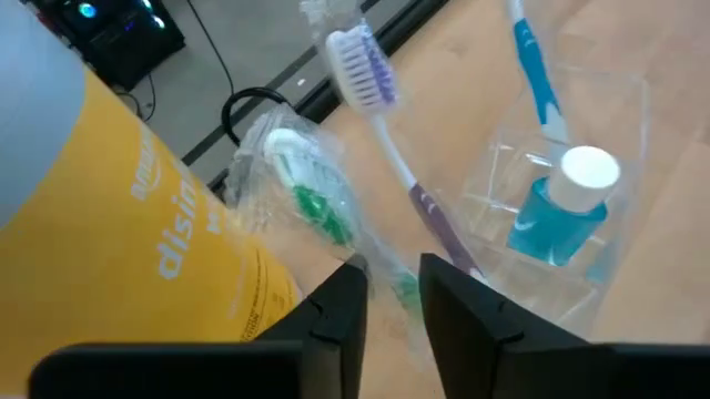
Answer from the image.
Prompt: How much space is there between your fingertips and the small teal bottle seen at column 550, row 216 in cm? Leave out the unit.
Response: 10.7

